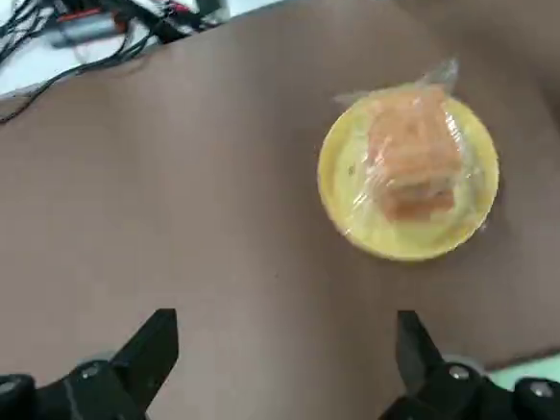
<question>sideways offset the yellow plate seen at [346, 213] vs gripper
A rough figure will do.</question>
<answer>right 4 cm</answer>
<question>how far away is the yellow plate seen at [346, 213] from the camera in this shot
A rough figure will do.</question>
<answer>41 cm</answer>
